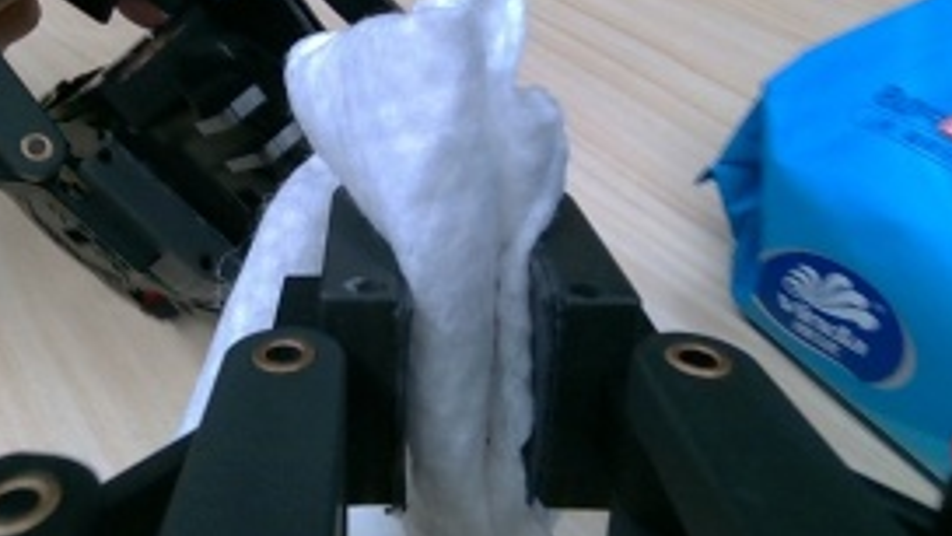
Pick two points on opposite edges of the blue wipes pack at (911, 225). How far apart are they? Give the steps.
Actual size ≈ 9.7 cm
Edge pixels: (911, 5), (911, 457)
Size in the image = 457 − 5 = 452 px
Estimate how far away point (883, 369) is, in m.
0.154
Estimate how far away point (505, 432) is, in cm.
8.6
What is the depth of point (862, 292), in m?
0.152
